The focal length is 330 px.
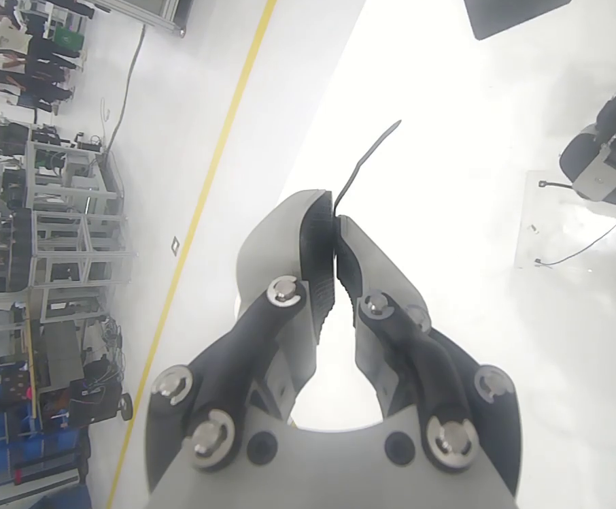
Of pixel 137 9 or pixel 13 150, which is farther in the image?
pixel 13 150

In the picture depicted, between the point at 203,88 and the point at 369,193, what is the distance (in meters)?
2.35

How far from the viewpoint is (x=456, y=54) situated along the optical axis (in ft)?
1.20

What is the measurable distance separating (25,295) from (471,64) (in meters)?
4.64

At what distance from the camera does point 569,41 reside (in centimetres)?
27.9

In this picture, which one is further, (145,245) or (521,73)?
(145,245)

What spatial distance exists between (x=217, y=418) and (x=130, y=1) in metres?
3.26

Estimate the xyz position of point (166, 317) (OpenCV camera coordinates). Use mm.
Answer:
(-1163, 513, 2820)

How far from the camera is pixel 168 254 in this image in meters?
2.77

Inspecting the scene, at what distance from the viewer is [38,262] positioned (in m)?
3.09

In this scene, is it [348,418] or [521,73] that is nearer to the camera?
[521,73]

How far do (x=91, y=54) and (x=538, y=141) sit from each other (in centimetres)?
660.1

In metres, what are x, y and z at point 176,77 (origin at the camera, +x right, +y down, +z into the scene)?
(-1.129, -1.500, 2.705)

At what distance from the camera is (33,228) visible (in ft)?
9.67

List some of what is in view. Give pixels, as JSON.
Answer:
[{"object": "clear plate", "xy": [559, 220]}, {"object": "curved zip tie", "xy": [365, 158]}]

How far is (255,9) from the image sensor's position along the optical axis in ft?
6.10

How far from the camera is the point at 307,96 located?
1.56 meters

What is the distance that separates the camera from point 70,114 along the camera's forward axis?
5.44 meters
